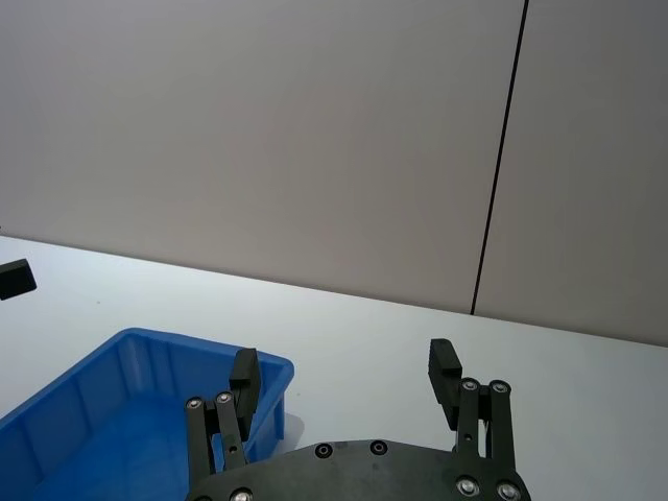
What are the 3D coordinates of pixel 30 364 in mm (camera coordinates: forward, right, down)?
(453, -335, 127)

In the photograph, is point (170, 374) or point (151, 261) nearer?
point (170, 374)

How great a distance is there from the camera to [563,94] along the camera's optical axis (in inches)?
17.16

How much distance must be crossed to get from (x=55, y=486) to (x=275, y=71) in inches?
19.01

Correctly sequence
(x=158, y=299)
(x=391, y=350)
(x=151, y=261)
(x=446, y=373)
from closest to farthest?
(x=446, y=373) < (x=391, y=350) < (x=158, y=299) < (x=151, y=261)

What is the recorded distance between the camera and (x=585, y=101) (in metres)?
0.431

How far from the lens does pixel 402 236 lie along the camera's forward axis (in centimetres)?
55.2

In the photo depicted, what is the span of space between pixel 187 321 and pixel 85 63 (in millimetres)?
402

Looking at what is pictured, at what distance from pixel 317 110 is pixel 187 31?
0.204 m

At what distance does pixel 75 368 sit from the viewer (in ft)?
1.117

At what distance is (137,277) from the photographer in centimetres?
62.9

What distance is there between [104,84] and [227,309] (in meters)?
0.372

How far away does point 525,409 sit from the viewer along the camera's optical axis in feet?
1.332

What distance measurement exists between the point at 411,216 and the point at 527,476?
1.023 ft

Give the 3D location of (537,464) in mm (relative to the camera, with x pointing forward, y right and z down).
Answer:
(351, 177, 184)

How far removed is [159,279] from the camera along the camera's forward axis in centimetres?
62.5

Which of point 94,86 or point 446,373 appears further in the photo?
point 94,86

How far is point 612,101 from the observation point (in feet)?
1.389

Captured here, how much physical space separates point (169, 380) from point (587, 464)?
0.385m

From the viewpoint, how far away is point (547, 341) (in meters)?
0.501

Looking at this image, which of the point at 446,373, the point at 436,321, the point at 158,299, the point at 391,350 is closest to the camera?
the point at 446,373

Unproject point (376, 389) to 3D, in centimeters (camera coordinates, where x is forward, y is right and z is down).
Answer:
(43.0, 4.7, 14.6)

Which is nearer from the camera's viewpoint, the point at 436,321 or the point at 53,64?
the point at 436,321
